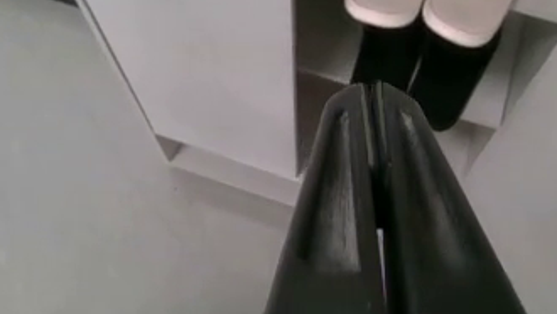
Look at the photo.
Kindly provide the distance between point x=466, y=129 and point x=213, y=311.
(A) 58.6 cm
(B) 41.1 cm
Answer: (A)
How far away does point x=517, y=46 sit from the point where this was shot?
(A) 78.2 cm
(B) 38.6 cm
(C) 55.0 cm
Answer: (A)
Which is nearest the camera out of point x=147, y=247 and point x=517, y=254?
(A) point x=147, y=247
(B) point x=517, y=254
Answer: (B)
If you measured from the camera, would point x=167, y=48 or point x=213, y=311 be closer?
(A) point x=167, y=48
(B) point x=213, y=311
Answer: (A)
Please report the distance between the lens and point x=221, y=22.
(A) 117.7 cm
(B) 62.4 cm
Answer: (B)
